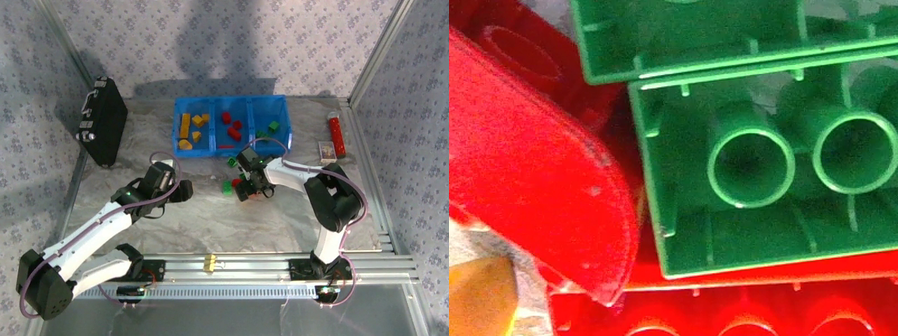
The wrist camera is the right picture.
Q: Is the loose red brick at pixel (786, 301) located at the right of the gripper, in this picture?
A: Yes
